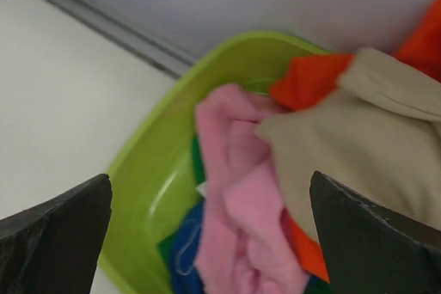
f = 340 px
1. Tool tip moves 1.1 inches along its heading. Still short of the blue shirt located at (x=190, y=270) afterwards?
no
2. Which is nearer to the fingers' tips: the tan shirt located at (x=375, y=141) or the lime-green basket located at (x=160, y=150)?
Comparing distances from the fingertips to the tan shirt located at (x=375, y=141) and to the lime-green basket located at (x=160, y=150), the shorter one belongs to the tan shirt.
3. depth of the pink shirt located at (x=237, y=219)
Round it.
In camera coordinates, the pink shirt located at (x=237, y=219) has a depth of 10 inches.
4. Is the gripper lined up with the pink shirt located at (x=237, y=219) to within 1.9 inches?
no
